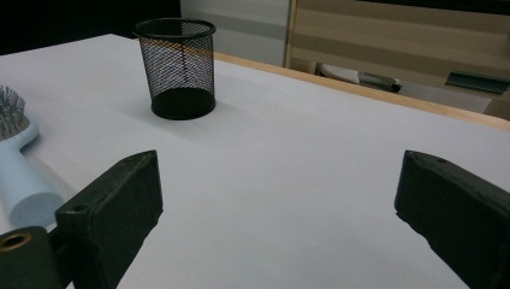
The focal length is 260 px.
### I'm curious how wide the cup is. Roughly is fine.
75 mm

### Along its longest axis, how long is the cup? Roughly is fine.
127 mm

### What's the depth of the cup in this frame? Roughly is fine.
259 mm

